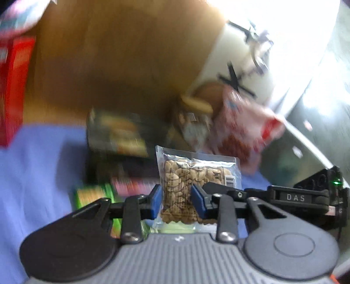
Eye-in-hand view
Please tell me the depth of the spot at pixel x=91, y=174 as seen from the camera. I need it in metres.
about 0.219 m
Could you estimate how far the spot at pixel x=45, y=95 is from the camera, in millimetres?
about 259 mm
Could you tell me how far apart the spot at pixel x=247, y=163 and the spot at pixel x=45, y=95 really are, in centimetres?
about 60.7 cm
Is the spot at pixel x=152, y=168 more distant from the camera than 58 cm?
no
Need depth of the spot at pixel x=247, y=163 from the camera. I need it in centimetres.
about 50.6 cm
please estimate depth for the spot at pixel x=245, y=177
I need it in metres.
about 0.502 m
